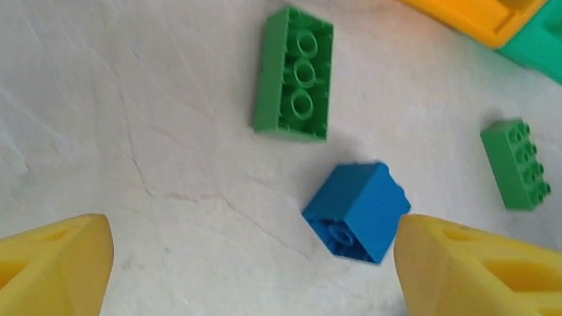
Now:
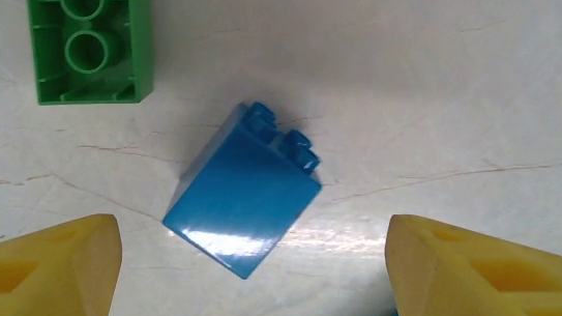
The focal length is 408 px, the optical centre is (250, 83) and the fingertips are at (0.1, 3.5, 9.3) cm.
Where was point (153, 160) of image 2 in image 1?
[287, 195]
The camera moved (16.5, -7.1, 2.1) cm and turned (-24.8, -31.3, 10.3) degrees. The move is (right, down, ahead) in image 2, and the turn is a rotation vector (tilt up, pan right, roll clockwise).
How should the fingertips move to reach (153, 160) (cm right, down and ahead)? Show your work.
Match in image 1: (287, 195)
Lens distortion: small
With the camera's turn undone = (287, 195) rotated by (24.8, 31.3, -10.3) degrees = (558, -18)
Disparity in x = 558 − 153 = 405 px
Pixels from centre = 558 − 250 = 308 px
Depth = (focal length × move right − pixels from centre × move ahead) / disparity = (408 × 16.5 − 308 × 2.1) / 405 = (6732 − 646.8) / 405 = 6085.2 / 405 = 15.0 cm
Right of the camera = (x − centre x) × depth / focal length = (153 − 250) × 15.0 / 408 = -3.6 cm
Down from the camera = (y − centre y) × depth / focal length = (160 − 83) × 15.0 / 408 = 2.8 cm
From the fingertips = (right, down, depth) − fingertips = (-3.6, 2.8, 15.0) − (0.1, 3.5, 9.3) = (-3.7, -0.7, 5.7) cm
Between the fingers? no
